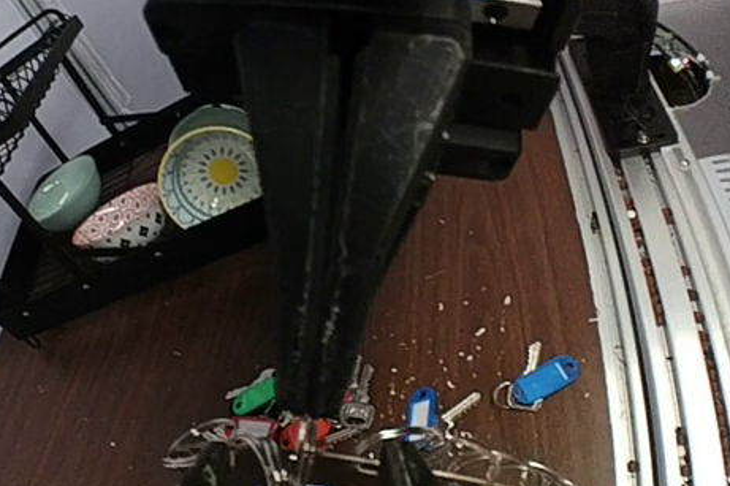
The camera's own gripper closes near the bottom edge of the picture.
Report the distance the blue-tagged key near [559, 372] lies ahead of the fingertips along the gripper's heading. 0.179 m
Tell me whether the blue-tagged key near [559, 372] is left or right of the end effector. Right
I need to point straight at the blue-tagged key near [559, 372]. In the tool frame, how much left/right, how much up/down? 0.169 m right; 0.160 m down
